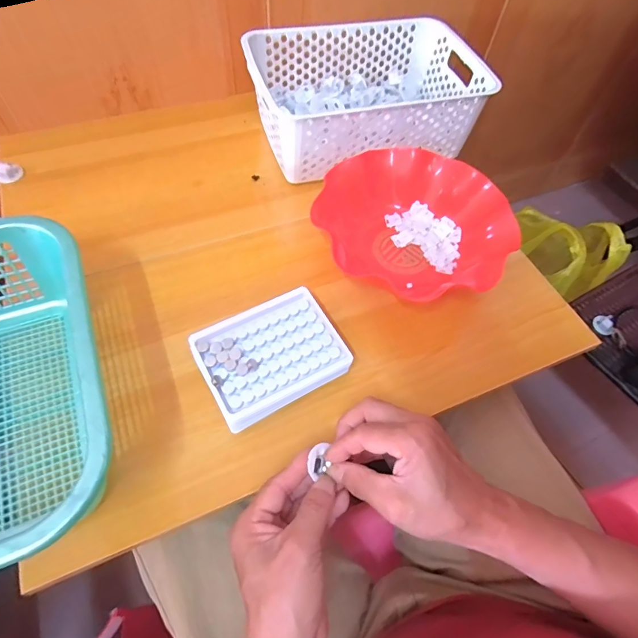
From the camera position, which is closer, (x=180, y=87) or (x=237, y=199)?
(x=237, y=199)

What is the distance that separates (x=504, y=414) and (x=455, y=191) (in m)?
0.290

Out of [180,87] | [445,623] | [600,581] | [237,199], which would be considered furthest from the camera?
[180,87]

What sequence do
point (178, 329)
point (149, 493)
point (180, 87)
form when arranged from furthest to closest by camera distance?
point (180, 87), point (178, 329), point (149, 493)

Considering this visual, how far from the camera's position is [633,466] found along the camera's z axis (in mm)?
928

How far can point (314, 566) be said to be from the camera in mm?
285

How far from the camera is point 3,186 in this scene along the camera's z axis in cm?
55.9

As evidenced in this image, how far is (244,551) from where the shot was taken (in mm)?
296

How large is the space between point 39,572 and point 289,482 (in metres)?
0.210

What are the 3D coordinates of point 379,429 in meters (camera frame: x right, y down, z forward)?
(0.046, 0.083, 0.319)

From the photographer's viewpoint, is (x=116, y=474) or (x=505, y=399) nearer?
(x=116, y=474)

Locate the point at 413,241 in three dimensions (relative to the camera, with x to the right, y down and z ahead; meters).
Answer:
(0.120, -0.098, 0.539)

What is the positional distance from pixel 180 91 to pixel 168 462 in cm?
56.5

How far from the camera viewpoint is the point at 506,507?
0.309m

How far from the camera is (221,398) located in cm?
38.1

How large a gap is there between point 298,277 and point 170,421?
0.213m

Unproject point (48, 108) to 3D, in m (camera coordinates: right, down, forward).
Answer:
(-0.391, -0.304, 0.609)

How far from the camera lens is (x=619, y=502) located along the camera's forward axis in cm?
39.9

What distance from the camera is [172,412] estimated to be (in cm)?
41.1

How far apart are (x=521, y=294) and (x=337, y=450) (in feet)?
1.027

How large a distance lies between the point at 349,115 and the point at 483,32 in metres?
0.475

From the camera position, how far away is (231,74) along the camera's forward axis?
67.8 centimetres

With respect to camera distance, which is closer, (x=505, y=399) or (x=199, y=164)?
(x=505, y=399)
